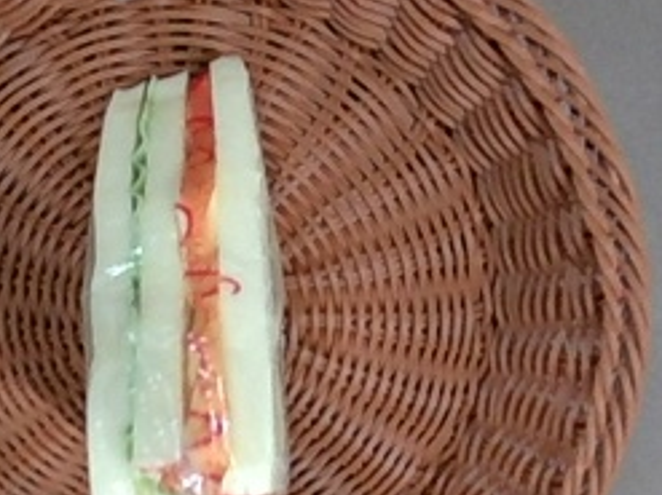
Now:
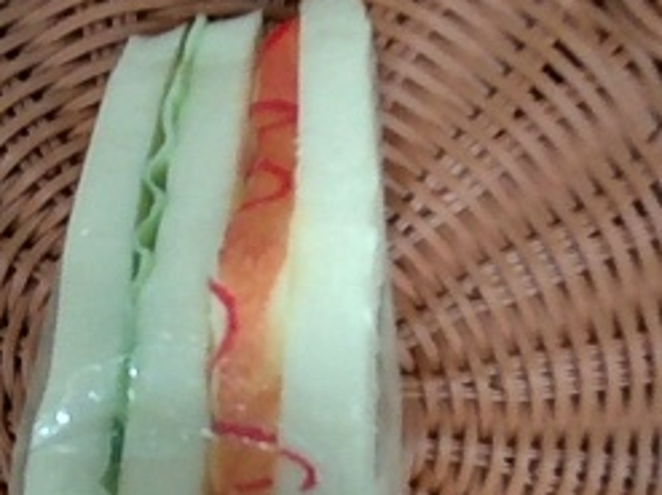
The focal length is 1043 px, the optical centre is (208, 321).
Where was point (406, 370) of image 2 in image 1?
[288, 270]
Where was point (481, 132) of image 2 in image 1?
[316, 130]
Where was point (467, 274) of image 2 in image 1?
[317, 212]
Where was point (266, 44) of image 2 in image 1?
[192, 88]
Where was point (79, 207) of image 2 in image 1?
[98, 180]
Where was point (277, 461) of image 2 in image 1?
[219, 283]
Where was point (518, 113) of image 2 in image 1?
[336, 118]
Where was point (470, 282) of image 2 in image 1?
[319, 216]
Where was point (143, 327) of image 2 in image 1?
[143, 232]
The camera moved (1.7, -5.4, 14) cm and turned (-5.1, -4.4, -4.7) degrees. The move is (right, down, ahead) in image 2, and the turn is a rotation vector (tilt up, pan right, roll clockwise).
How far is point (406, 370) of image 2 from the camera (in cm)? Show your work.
In image 1: (288, 270)
Lens distortion: small
Corrected for the turn = (288, 270) rotated by (5.1, 4.4, 4.7) degrees = (378, 186)
Disparity in y = 186 − 370 = -184 px
Pixels from centre = 186 − 321 = -135 px
Depth = (focal length × move down − pixels from centre × move ahead) / disparity = (1043 × (-5.4) − (-135) × 14) / (-184) = (-5632.2 − (-1890)) / (-184) = -3742.2 / (-184) = 20.3 cm
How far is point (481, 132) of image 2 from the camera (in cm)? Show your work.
In image 1: (316, 130)
Lens distortion: small
Corrected for the turn = (316, 130) rotated by (5.1, 4.4, 4.7) degrees = (421, 43)
Disparity in y = 43 − 132 = -89 px
Pixels from centre = 43 − 321 = -278 px
Depth = (focal length × move down − pixels from centre × move ahead) / disparity = (1043 × (-5.4) − (-278) × 14) / (-89) = (-5632.2 − (-3892)) / (-89) = -1740.2 / (-89) = 19.6 cm
